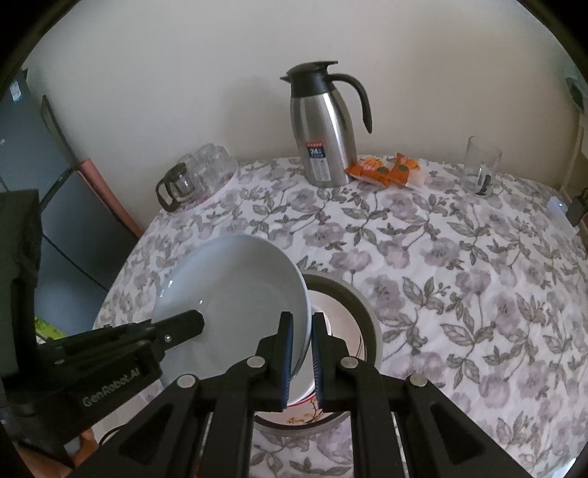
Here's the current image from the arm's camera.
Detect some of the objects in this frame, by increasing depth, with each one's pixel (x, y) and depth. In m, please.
- white plate: [241, 285]; 0.157 m
- round metal tray: [347, 295]; 0.302 m
- orange snack packet: [403, 171]; 0.405 m

